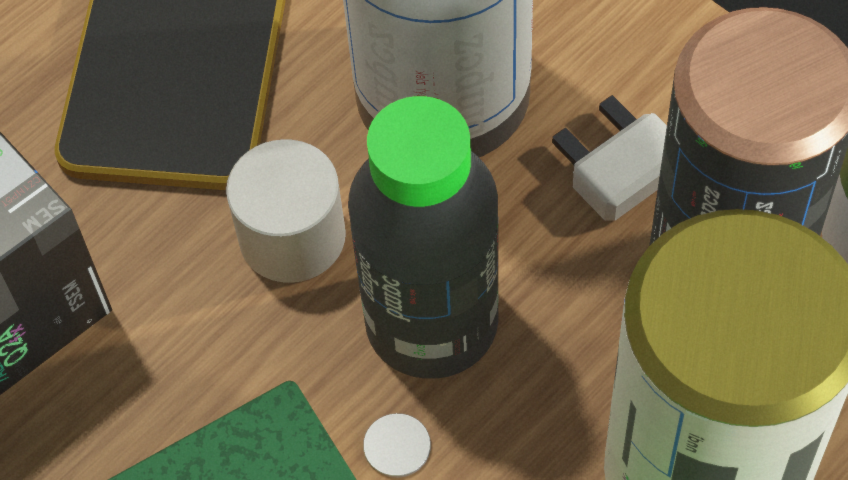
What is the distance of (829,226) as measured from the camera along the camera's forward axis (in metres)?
0.645

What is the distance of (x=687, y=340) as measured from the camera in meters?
0.505

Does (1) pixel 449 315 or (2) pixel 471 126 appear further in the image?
(2) pixel 471 126

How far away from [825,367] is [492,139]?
203 mm

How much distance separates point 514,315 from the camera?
0.646 meters

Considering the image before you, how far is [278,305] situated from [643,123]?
0.144m

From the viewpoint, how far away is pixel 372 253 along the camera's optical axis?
0.570 metres

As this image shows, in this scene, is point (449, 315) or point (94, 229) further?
point (94, 229)

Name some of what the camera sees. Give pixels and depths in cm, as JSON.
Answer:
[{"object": "bottle", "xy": [425, 240], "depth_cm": 55.9}, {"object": "cylinder", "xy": [286, 210], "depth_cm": 62.9}]

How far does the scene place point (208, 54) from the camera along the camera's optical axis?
2.275 feet

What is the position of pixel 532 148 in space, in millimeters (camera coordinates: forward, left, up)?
(678, -39, 33)

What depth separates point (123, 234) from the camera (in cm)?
66.7

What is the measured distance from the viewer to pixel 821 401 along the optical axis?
0.498 meters

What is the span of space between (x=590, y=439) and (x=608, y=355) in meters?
0.032

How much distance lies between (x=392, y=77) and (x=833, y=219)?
15.8 cm

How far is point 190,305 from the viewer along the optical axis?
653 millimetres

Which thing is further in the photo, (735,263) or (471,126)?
(471,126)

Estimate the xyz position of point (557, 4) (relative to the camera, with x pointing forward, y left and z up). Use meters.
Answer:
(0.709, -0.050, 0.089)
